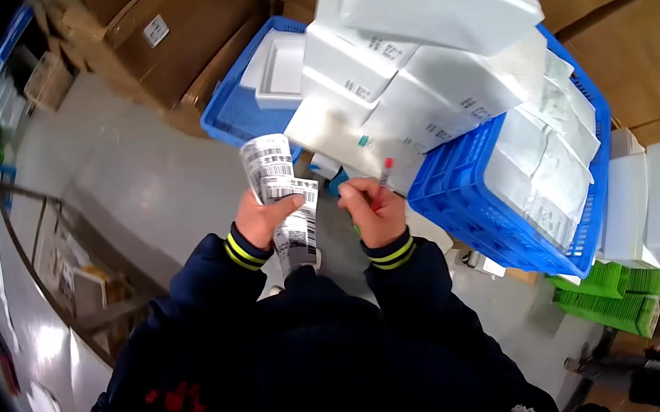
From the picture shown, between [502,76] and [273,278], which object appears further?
[273,278]

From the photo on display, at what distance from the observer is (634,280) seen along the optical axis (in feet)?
2.644

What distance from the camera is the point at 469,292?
1471mm

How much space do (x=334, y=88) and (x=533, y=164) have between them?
47.0 cm

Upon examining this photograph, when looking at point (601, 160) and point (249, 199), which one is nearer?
point (249, 199)

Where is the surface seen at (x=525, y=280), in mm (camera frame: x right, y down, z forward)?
(1255, 500, 1414)

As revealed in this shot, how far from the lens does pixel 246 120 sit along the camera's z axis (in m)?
1.040

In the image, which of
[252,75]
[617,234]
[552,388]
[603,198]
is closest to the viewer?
[617,234]

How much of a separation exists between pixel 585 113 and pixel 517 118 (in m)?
0.275

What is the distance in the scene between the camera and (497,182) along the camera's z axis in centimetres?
46.2

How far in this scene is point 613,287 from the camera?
878mm

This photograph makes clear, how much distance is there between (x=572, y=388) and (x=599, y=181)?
2184mm

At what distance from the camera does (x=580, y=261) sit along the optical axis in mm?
416

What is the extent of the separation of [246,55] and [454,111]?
3.073 ft

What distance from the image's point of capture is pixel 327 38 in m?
0.415

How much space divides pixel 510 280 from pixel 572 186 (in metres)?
1.237

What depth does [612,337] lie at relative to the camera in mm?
1268

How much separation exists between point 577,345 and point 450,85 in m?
2.515

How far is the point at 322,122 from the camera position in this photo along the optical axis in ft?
2.055

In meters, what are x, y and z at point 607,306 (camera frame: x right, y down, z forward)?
(1.660, 0.639, 0.938)

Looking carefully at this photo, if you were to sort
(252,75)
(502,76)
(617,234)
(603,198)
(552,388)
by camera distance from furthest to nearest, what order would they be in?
(552,388) → (252,75) → (603,198) → (617,234) → (502,76)

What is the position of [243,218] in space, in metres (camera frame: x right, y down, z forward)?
(-0.106, 0.015, 0.323)

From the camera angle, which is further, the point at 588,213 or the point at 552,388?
the point at 552,388
